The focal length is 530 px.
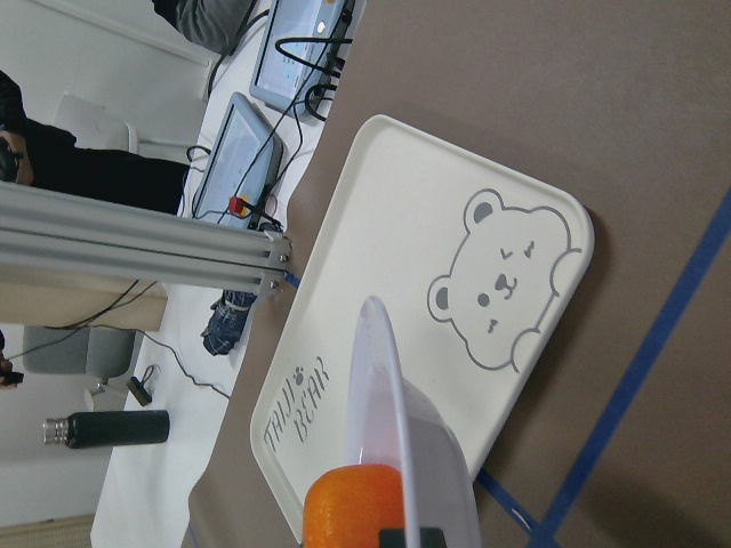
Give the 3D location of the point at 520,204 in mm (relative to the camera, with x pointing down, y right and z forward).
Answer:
(-45, 102, 352)

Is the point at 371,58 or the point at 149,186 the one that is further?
the point at 149,186

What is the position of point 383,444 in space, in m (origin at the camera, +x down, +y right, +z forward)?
(0.085, 0.008, 0.261)

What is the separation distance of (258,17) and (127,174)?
57.8cm

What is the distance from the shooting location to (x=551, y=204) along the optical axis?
0.332 meters

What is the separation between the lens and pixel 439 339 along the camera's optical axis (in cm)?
39.3

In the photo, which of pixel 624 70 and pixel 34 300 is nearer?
pixel 624 70

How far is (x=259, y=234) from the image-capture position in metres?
0.568

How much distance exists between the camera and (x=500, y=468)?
0.341m

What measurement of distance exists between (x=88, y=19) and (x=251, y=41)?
1437mm

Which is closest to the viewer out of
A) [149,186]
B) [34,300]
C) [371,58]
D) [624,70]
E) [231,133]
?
[624,70]

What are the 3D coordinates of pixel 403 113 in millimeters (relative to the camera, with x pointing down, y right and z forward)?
(-139, 32, 462)

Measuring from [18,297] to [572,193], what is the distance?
3.631ft

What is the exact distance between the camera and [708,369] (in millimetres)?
256

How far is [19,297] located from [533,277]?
3.545 ft

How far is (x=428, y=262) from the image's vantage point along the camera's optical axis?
1.352 ft

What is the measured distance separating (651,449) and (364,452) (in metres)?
0.148

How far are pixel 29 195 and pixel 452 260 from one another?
35.2cm

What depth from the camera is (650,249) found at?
0.932 ft

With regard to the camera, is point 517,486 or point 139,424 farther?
point 139,424

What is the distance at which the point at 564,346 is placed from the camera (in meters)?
0.316

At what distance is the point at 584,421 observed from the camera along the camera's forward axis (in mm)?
301

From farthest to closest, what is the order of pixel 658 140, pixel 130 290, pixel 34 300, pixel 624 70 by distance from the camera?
pixel 130 290, pixel 34 300, pixel 624 70, pixel 658 140
